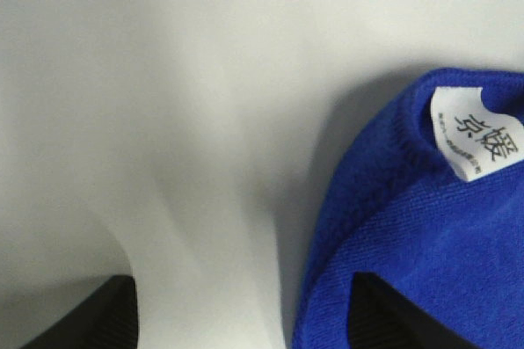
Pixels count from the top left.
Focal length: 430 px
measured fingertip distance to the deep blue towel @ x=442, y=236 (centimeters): 7
